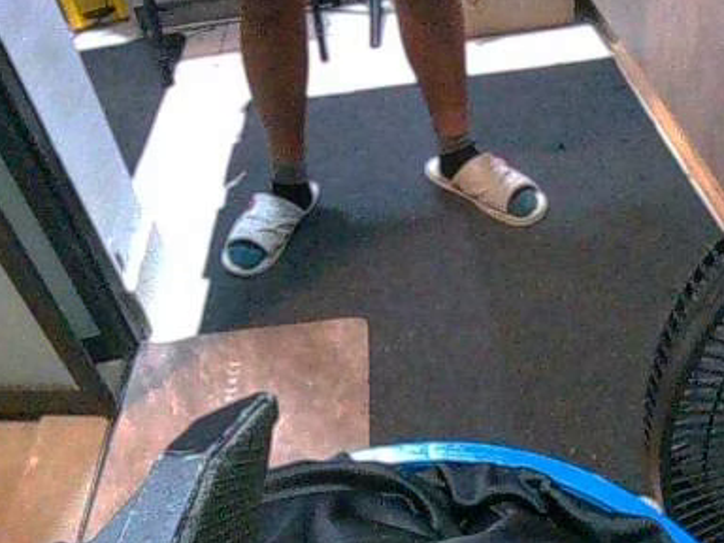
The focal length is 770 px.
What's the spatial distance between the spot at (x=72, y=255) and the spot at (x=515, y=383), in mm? 638 millimeters
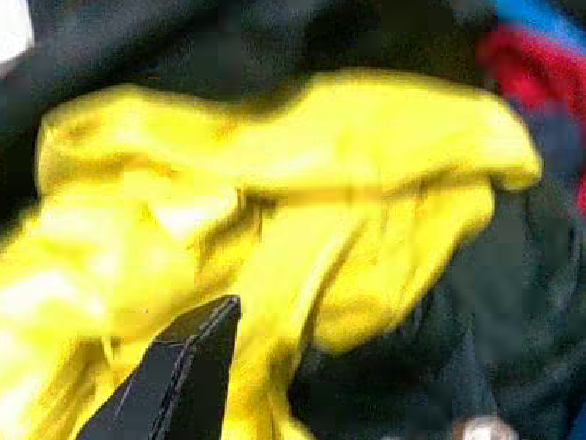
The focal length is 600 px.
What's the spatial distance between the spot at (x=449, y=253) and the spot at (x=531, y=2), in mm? 123 millimeters
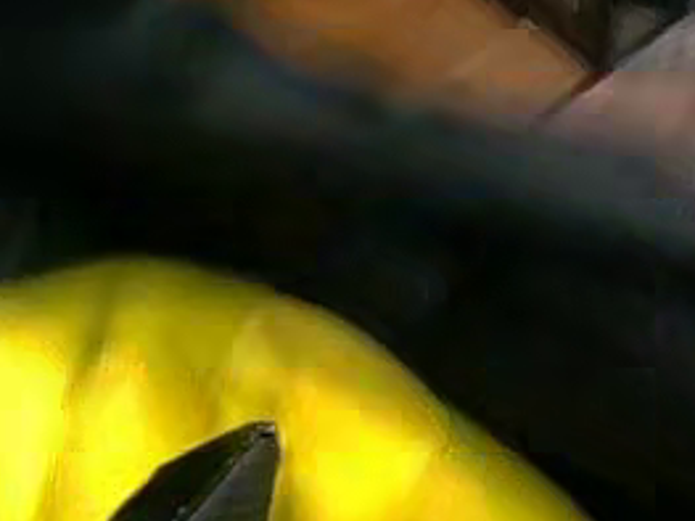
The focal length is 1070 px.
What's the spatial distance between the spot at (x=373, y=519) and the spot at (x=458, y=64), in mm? 941 millimeters
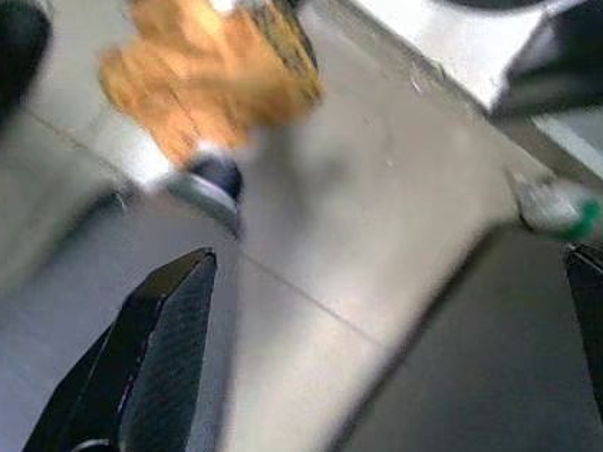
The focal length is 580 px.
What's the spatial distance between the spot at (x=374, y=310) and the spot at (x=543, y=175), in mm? 254 millimeters
